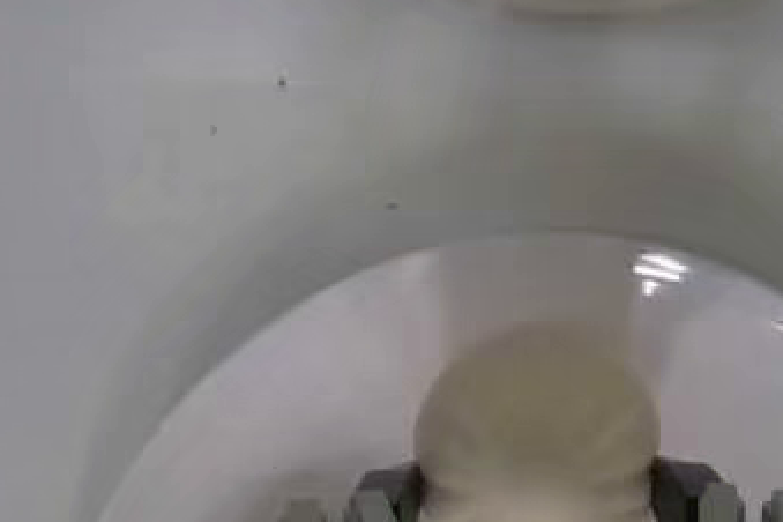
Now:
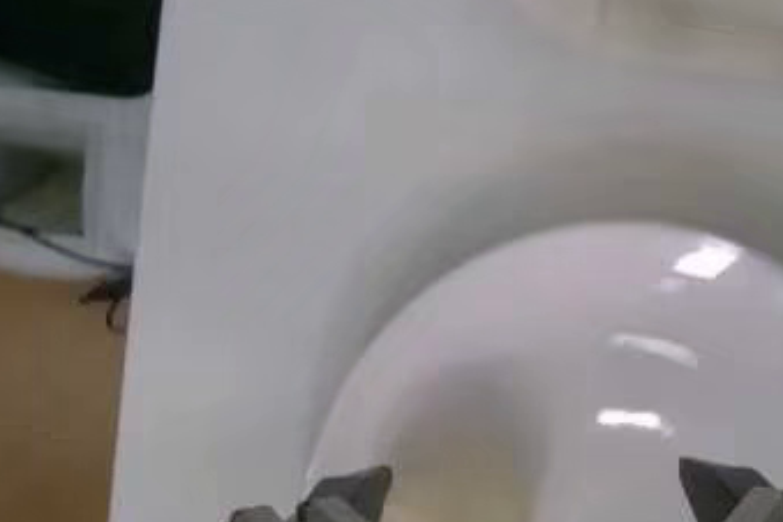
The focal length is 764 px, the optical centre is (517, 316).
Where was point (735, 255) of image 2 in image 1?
[694, 267]
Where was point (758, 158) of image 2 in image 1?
[712, 138]
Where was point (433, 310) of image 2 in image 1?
[251, 384]
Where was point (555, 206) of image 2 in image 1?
[434, 223]
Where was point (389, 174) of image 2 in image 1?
[191, 192]
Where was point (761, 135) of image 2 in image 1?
[712, 107]
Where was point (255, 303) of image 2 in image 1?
out of view
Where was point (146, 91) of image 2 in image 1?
out of view
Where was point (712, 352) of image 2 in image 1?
[673, 413]
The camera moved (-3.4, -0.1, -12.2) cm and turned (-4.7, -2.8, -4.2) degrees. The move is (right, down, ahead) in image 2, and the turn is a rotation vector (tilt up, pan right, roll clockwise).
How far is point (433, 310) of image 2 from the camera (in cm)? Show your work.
Same point in image 1: (251, 384)
Lens distortion: small
With the camera's turn undone = (251, 384) rotated by (4.7, 2.8, 4.2) degrees = (291, 303)
Disparity in x = 291 - 433 = -142 px
Pixels from centre = 291 - 517 = -226 px
Depth = (focal length * move right - pixels from centre * move ahead) / disparity = (764 * (-3.4) - (-226) * (-12.2)) / (-142) = (-2597.6 - 2757.2) / (-142) = -5354.8 / (-142) = 37.7 cm
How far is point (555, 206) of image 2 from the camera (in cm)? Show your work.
Same point in image 1: (434, 223)
Lens distortion: small
With the camera's turn undone = (434, 223) rotated by (4.7, 2.8, 4.2) degrees = (480, 155)
Disparity in x = 480 - 555 = -75 px
Pixels from centre = 480 - 517 = -37 px
Depth = (focal length * move right - pixels from centre * move ahead) / disparity = (764 * (-3.4) - (-37) * (-12.2)) / (-75) = (-2597.6 - 451.4) / (-75) = -3049 / (-75) = 40.7 cm
